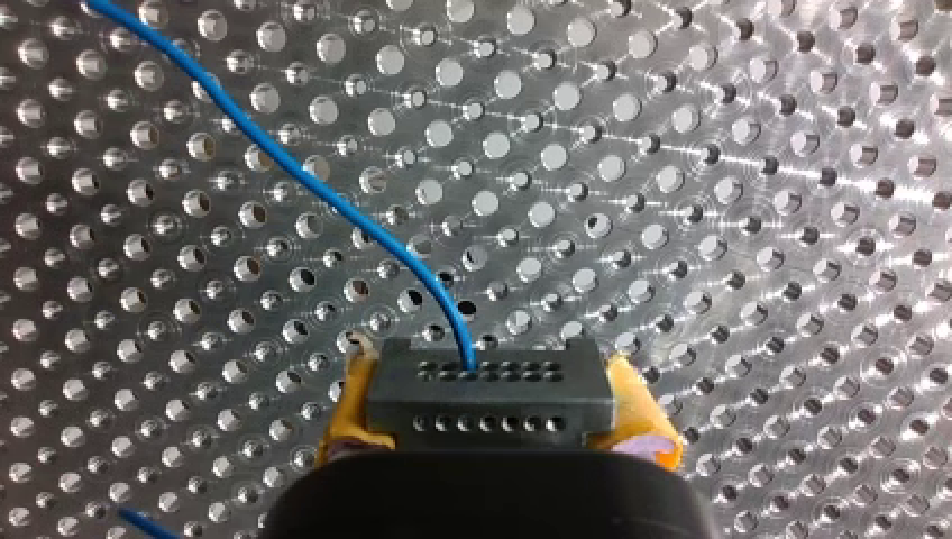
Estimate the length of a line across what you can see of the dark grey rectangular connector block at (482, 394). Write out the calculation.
Actual size: about 4.0 cm
Edges: (369, 394), (611, 394)
Size in the image = 611 - 369 = 242 px
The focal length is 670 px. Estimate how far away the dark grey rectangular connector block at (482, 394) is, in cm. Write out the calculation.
Distance from the camera = focal length * actual size / size in the image = 670 * 4.0 / 242 = 11.1 cm
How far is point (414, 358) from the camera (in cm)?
12.2
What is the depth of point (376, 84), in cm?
22.7
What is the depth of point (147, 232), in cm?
24.3
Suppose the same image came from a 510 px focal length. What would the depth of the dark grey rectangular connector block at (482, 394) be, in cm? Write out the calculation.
Distance from the camera = focal length * actual size / size in the image = 510 * 4.0 / 242 = 8.4 cm
